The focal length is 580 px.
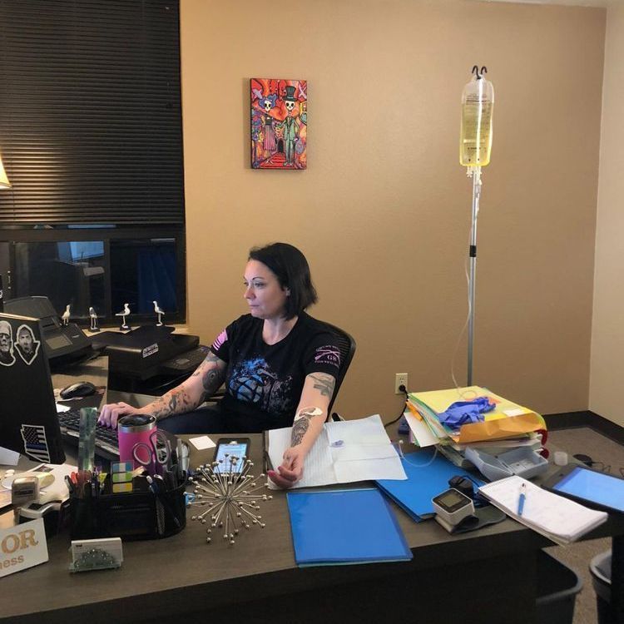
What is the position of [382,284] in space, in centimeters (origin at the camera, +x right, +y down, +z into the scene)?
(40, -16, 327)

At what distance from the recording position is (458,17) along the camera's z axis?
3160 millimetres

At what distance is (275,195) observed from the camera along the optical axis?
308 centimetres

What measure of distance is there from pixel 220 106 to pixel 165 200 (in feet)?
1.85

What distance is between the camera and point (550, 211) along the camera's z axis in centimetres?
342

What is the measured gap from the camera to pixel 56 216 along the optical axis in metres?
2.93

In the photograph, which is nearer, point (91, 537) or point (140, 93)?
point (91, 537)

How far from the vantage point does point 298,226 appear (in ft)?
10.3

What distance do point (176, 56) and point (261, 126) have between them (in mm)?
556

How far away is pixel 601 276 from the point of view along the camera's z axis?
11.4 feet

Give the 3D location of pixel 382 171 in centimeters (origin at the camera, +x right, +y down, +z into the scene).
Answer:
(39, -77, 319)

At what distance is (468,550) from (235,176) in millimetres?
2353

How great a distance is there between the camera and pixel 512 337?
3477 mm

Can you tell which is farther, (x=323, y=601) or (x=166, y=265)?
(x=166, y=265)

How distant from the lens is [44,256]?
3.01 metres

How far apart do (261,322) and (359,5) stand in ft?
6.46

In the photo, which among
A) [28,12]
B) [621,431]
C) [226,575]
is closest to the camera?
[226,575]

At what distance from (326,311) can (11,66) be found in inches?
78.4

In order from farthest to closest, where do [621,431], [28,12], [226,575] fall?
[621,431], [28,12], [226,575]

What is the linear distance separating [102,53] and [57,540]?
2.55 meters

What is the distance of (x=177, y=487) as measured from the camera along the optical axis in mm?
1108

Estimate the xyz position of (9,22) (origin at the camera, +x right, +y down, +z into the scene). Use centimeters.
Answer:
(-146, -140, 279)

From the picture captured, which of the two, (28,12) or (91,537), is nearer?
(91,537)
